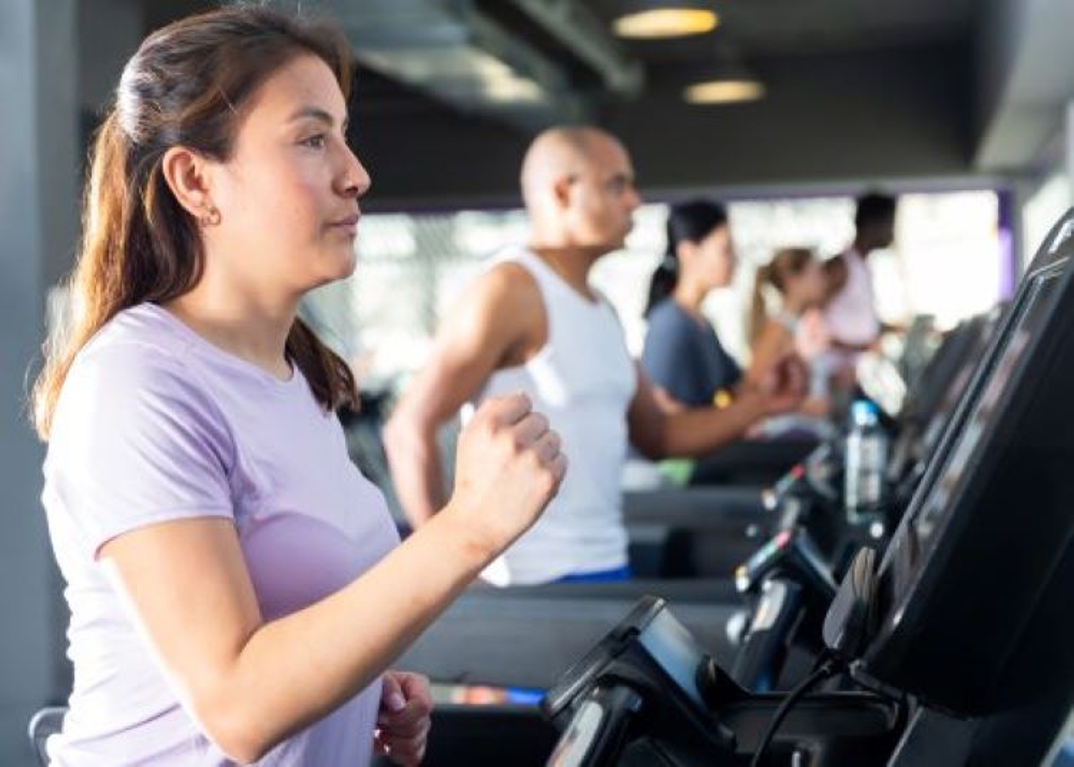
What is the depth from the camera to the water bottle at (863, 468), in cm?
330.9
